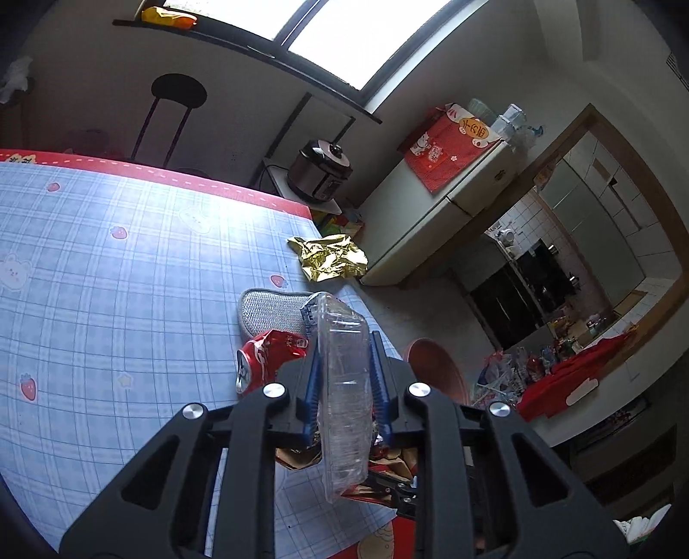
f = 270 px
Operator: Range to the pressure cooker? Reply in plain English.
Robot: The camera sees the pressure cooker at a depth of 45.3in.
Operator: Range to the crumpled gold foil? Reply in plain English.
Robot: The camera sees the crumpled gold foil at a depth of 19.8in.
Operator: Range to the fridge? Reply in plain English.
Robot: The camera sees the fridge at a depth of 58.6in.
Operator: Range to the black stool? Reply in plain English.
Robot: The camera sees the black stool at a depth of 25.5in.
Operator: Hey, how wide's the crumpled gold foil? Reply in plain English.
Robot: The width across the crumpled gold foil works out to 5.1in.
